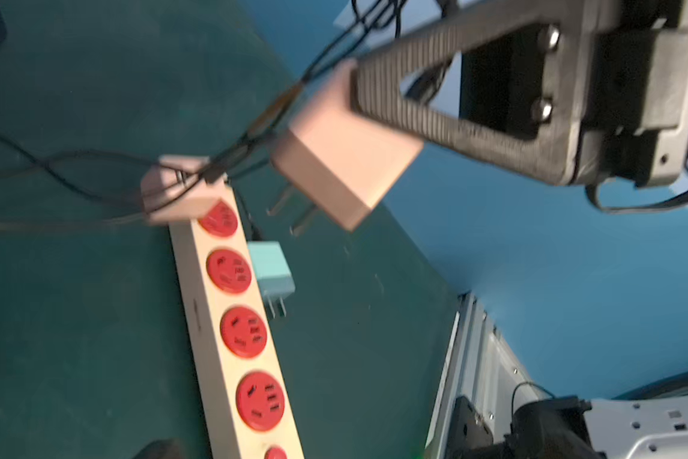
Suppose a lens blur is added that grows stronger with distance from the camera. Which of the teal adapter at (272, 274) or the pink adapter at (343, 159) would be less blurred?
The pink adapter
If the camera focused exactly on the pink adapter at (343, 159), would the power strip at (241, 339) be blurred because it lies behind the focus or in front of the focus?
Behind the focus
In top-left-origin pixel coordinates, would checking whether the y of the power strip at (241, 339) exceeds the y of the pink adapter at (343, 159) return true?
Yes
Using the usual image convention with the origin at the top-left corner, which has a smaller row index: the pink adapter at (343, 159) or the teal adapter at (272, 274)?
The pink adapter
